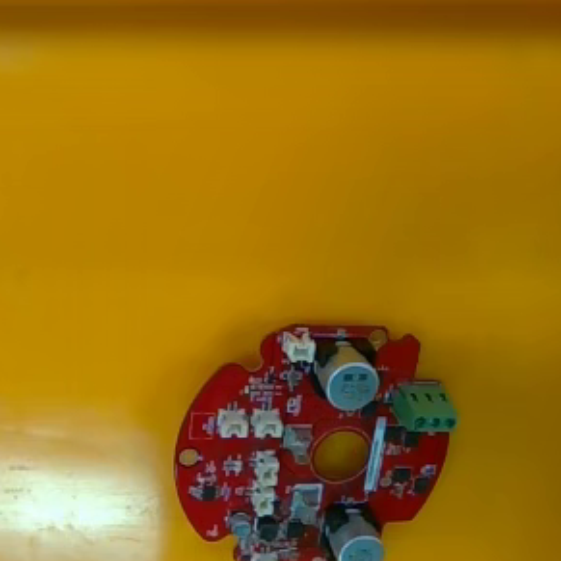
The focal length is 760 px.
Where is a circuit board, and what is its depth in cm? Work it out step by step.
Location: (317, 448)
Endpoints: (236, 545), (395, 339)
Size in pixels = √((395 − 236)² + (545 − 339)²) = 260 px
Real size ≈ 8.6 cm
Distance = focal length × real size / size in pixels = 760 × 8.6 / 260 = 25.1 cm
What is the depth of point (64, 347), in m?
0.240
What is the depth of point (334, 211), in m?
0.227
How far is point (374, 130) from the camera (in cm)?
21.9
